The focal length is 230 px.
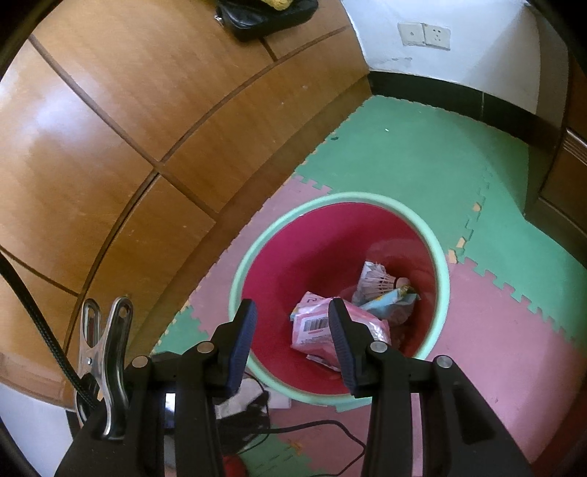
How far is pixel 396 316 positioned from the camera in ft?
0.96

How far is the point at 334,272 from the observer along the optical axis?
418mm

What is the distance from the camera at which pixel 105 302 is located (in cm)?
43.6

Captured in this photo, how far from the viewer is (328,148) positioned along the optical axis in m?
0.71

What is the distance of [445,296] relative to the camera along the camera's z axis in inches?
6.58

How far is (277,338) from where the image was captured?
30.4 cm

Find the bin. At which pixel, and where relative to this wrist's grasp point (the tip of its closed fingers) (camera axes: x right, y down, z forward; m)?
(256, 252), offset (-0.049, -0.028, 0.163)

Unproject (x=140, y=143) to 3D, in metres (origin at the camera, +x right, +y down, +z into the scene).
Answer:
(-0.316, -0.214, 0.355)

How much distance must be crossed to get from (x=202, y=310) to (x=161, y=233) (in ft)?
0.89

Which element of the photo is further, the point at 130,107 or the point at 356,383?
the point at 130,107

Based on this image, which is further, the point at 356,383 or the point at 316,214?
the point at 316,214

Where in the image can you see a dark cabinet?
(565,176)

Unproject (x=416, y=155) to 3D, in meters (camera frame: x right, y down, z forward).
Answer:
(0.358, -0.263, 0.547)

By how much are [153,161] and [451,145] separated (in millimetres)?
793

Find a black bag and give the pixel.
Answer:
(264, 14)

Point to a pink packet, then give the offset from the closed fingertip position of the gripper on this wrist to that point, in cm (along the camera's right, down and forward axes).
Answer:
[312, 326], offset (2.3, 6.4, 14.3)

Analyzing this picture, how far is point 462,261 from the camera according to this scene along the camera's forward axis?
38.0cm

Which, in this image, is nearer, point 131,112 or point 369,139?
point 131,112

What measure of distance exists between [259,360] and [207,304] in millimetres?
464

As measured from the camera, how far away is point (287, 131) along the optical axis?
591 mm

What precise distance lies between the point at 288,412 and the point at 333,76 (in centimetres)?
94.4
